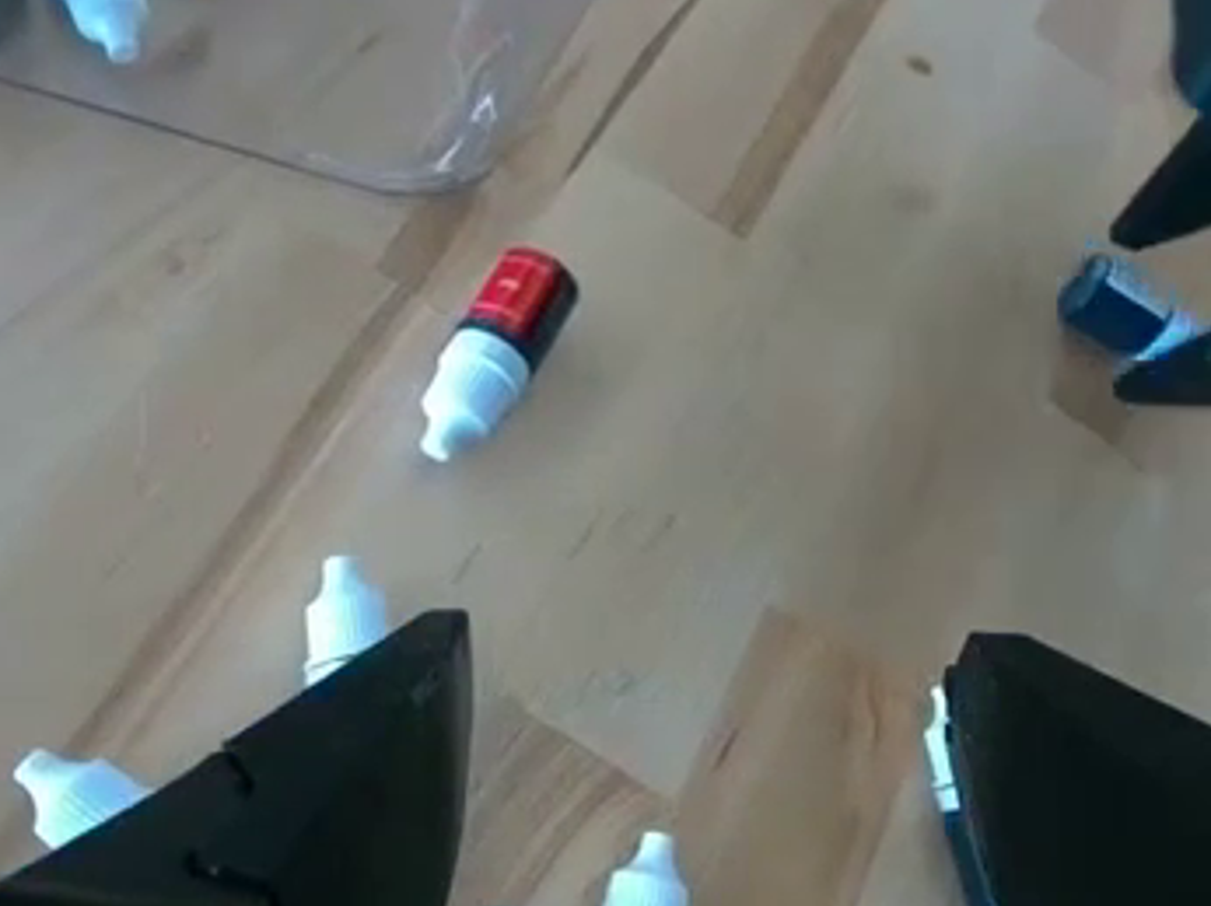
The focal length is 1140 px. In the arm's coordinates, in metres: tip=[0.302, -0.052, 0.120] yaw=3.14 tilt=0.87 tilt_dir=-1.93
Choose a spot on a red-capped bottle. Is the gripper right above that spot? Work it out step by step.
Red-capped bottle: at (495, 348)
Spot straight below the gripper: (432, 828)
Offset right in the picture ≈ 0.001 m
Offset up in the picture ≈ 0.090 m
Picture right, in the arm's axes = (cos(yaw), sin(yaw)) = (cos(3.14), sin(3.14)) = (-1.000, 0.002)
Picture up, in the arm's axes = (-sin(yaw), cos(yaw)) = (-0.002, -1.000)
Move = offset right · picture right + offset up · picture up = 0.001 · (-1.000, 0.002) + 0.090 · (-0.002, -1.000) = (-0.001, -0.090) m
Target = tip + move = (0.302, -0.052) + (-0.001, -0.090) = (0.301, -0.142) m
Distance to move = √((-0.001)² + (-0.090)²) = 0.090 m
Lined up (within 0.02 m)? 0.090 ≥ 0.02, so no
